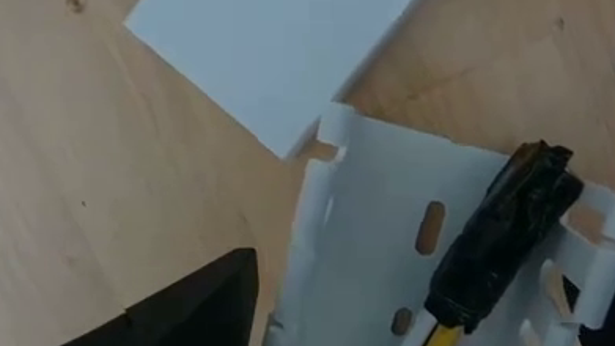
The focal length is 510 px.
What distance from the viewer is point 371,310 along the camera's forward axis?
0.118 metres

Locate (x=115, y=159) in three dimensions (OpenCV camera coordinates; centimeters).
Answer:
(-4.9, -0.3, 13.7)

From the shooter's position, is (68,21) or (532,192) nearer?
(532,192)

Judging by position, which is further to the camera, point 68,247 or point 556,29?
point 68,247

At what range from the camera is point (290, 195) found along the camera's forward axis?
0.128 meters

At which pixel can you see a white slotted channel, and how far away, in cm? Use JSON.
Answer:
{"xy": [359, 209], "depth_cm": 11.5}

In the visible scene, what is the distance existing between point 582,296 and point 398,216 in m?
0.043

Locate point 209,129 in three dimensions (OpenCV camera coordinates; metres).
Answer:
(-0.024, -0.011, 0.131)

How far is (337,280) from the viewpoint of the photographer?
0.116m

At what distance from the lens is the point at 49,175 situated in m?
0.141

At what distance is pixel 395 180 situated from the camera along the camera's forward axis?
0.116 meters

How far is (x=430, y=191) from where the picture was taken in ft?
0.381

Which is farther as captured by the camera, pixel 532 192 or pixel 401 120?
pixel 401 120

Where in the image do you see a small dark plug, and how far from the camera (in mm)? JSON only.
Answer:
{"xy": [504, 235], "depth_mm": 97}

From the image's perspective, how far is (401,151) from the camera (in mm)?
116

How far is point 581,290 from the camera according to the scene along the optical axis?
0.090 metres

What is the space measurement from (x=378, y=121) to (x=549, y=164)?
0.126 feet

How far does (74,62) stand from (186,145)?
36 millimetres

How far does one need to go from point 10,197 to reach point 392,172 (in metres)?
0.103
